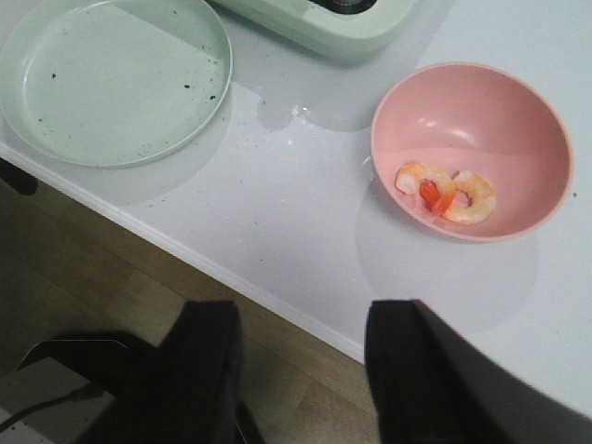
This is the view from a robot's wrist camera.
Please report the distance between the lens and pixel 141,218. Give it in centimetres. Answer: roughly 34.5 cm
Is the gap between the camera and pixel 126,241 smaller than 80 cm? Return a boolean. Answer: false
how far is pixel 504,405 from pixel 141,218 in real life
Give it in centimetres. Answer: roughly 31.3 cm
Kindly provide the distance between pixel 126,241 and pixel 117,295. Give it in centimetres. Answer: roughly 13.5 cm
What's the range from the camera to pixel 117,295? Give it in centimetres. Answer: roughly 111.3 cm
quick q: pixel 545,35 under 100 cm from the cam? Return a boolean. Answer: true
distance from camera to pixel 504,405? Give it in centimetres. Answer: roughly 7.1 cm
